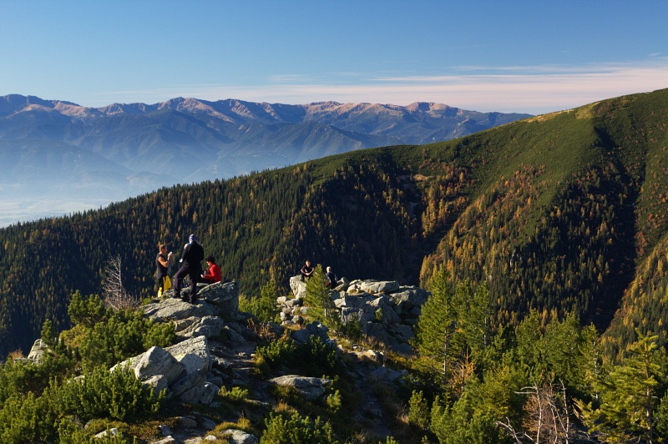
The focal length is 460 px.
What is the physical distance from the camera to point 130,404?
15102mm

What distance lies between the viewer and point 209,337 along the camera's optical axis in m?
24.7

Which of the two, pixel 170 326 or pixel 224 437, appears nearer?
pixel 224 437

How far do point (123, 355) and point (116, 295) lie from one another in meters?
16.4

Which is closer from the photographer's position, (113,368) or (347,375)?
(113,368)

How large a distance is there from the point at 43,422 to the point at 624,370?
2778 cm

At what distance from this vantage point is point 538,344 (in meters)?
42.8

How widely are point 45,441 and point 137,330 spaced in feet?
24.3

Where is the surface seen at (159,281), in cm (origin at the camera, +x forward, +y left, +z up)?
(3117, 1188, -405)

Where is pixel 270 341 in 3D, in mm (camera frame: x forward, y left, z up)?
(26141, 3638, -6824)

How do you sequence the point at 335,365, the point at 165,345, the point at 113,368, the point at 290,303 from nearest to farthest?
the point at 113,368, the point at 165,345, the point at 335,365, the point at 290,303

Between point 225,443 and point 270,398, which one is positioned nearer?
point 225,443

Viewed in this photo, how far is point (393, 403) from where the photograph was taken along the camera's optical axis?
2469 cm

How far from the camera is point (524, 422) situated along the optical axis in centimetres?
2688

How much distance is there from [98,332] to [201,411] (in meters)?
7.19

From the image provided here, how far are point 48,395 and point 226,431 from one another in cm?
650

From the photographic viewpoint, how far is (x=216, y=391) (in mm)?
18000

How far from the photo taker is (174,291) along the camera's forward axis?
91.1 ft

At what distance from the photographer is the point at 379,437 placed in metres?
20.0

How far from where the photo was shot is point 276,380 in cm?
2148

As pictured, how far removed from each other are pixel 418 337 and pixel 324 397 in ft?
73.6

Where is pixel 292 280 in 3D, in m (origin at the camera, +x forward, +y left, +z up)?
(56.03, 5.05, -7.19)

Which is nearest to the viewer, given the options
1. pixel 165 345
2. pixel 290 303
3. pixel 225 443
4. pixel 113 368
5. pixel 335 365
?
pixel 225 443
